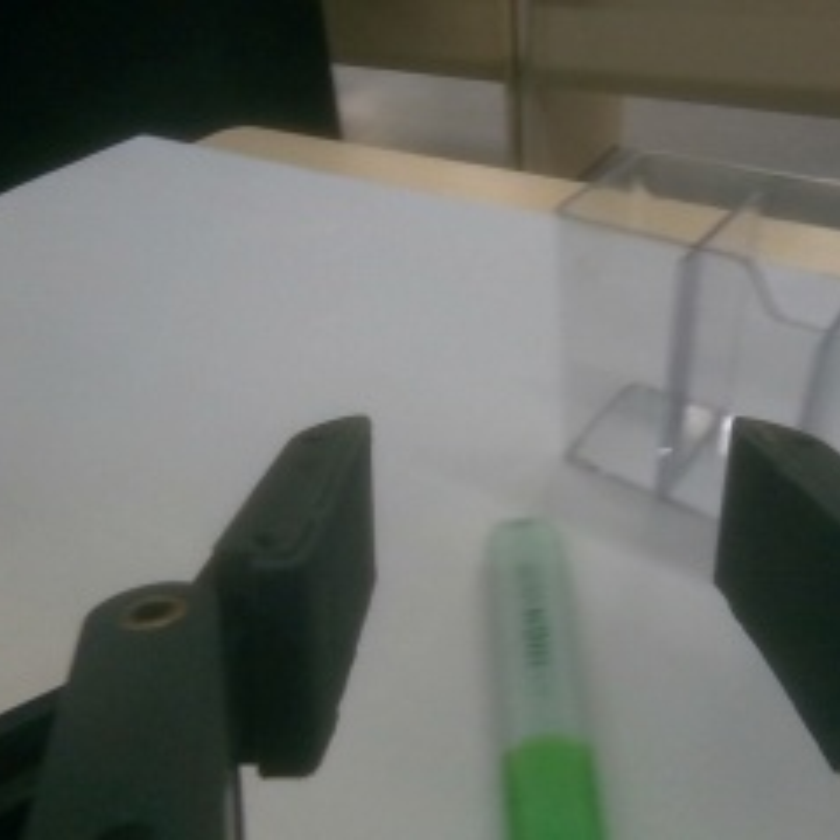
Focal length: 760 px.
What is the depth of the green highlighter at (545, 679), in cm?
20.9
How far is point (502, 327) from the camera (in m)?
0.372
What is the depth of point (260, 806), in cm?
20.1
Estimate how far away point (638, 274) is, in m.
0.230
